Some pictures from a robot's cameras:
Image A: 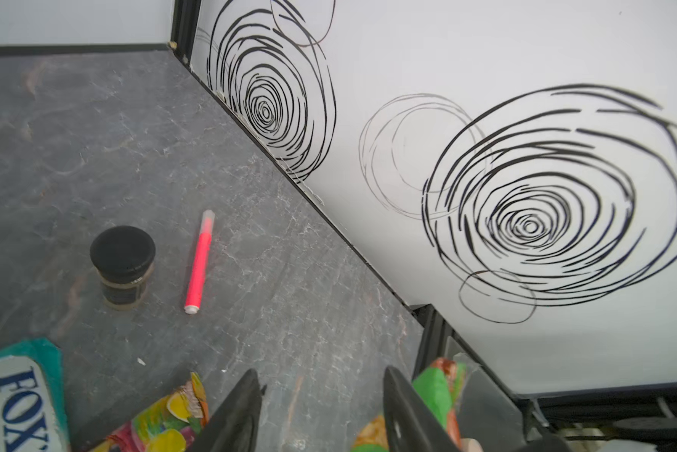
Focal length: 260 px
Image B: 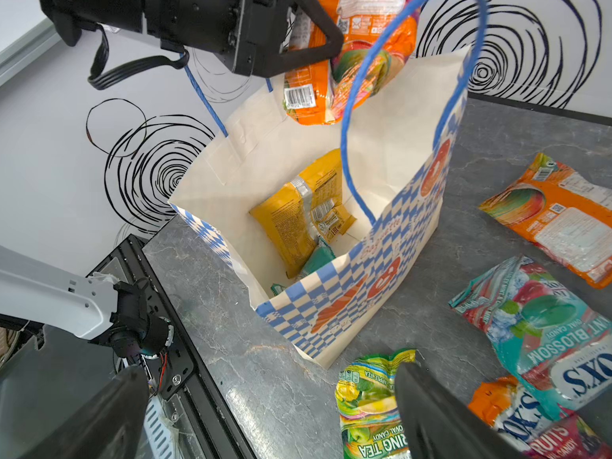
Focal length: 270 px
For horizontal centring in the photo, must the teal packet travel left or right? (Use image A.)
right
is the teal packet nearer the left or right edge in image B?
right
